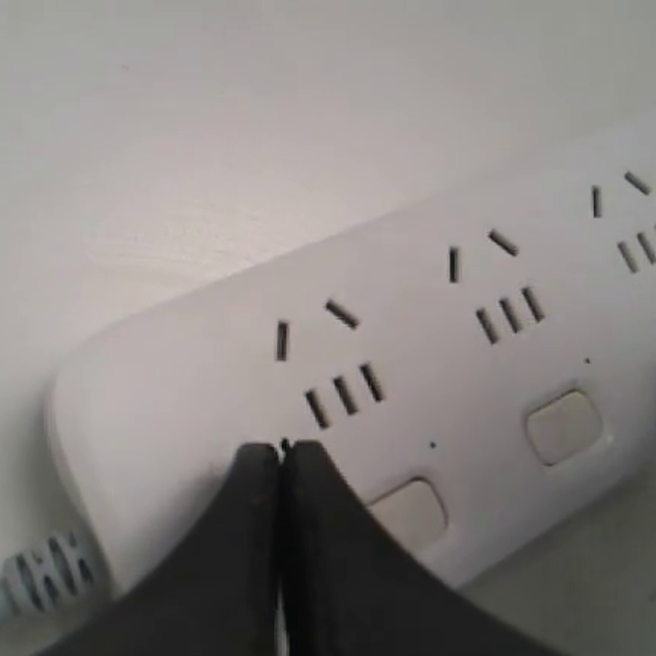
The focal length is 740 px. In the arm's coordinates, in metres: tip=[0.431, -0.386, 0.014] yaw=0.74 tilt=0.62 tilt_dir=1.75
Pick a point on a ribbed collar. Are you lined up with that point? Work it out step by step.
Ribbed collar: at (55, 577)
Going straight down, the gripper lands at: (211, 509)
Offset right in the picture ~ -0.032 m
Offset up in the picture ~ -0.010 m
Picture right, in the arm's axes = (cos(yaw), sin(yaw)) = (cos(0.74), sin(0.74)) = (0.738, 0.674)
Picture up, in the arm's axes = (-sin(yaw), cos(yaw)) = (-0.674, 0.738)
Move = offset right * picture right + offset up * picture up = -0.032 * (0.738, 0.674) + (-0.010) * (-0.674, 0.738) = (-0.017, -0.029) m
New position = tip + move = (0.431, -0.386) + (-0.017, -0.029) = (0.414, -0.415) m
Length of the move = sqrt((-0.017)**2 + (-0.029)**2) = 0.034 m
Lined up (within 0.02 m)? 0.034 >= 0.02, so no
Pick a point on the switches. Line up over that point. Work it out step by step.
Switches: at (568, 426)
Going straight down, the gripper lands at: (211, 509)
Offset right in the picture ~ 0.071 m
Offset up in the picture ~ 0.017 m
Picture right, in the arm's axes = (cos(yaw), sin(yaw)) = (cos(0.74), sin(0.74)) = (0.738, 0.674)
Picture up, in the arm's axes = (-sin(yaw), cos(yaw)) = (-0.674, 0.738)
Move = offset right * picture right + offset up * picture up = 0.071 * (0.738, 0.674) + 0.017 * (-0.674, 0.738) = (0.041, 0.060) m
New position = tip + move = (0.431, -0.386) + (0.041, 0.060) = (0.472, -0.326) m
Length of the move = sqrt(0.041**2 + 0.060**2) = 0.073 m
Lined up to begin with (within 0.02 m)? 0.073 >= 0.02, so no
